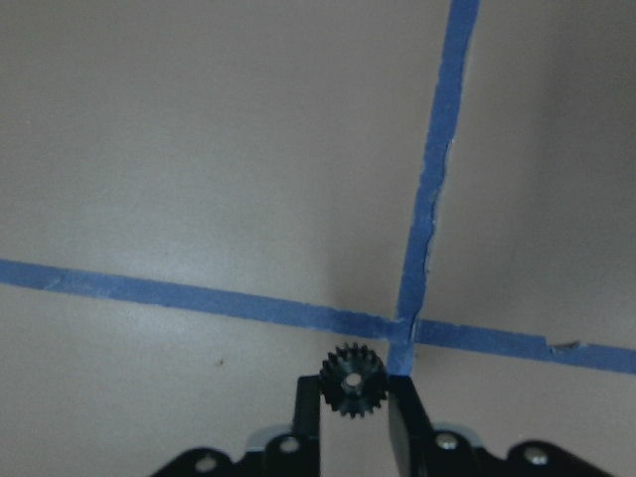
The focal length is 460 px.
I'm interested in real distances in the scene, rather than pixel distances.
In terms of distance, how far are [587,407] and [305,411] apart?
0.124 meters

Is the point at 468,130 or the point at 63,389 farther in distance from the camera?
the point at 63,389

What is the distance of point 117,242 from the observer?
0.181 metres

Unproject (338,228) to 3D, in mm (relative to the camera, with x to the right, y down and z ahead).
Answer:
(7, -4, 177)

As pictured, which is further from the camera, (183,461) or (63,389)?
(63,389)

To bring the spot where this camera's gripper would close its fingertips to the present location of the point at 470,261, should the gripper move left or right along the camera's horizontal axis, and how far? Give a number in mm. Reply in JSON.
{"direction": "right", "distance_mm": 46}

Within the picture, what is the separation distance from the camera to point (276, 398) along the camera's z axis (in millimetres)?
188

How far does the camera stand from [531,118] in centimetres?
16.9

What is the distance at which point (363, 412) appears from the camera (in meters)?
0.149

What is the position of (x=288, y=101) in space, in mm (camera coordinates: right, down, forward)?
(-12, -51, 171)

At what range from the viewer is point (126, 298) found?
0.184 metres

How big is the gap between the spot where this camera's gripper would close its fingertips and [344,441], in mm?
40

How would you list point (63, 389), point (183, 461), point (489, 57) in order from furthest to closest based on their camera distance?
point (63, 389) > point (489, 57) > point (183, 461)

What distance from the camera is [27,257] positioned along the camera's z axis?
0.602ft

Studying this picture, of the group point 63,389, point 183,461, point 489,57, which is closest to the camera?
point 183,461

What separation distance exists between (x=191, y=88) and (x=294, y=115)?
0.130 feet

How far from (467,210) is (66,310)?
163 millimetres

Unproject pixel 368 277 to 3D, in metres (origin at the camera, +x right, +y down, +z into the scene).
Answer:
(0.019, 0.015, 0.180)

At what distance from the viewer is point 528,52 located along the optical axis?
0.165 meters

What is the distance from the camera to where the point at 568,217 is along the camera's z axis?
0.174 m

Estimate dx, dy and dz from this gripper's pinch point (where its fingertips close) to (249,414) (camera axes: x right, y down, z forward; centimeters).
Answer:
(-4.1, 1.5, 3.0)

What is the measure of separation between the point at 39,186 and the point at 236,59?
0.299ft

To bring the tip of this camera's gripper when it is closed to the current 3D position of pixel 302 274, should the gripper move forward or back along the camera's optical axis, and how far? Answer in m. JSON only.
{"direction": "forward", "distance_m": 0.020}

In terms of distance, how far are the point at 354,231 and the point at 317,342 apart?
47mm

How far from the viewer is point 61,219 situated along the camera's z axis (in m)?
0.181

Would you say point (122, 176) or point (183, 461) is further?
point (122, 176)

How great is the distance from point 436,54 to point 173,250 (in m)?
0.123
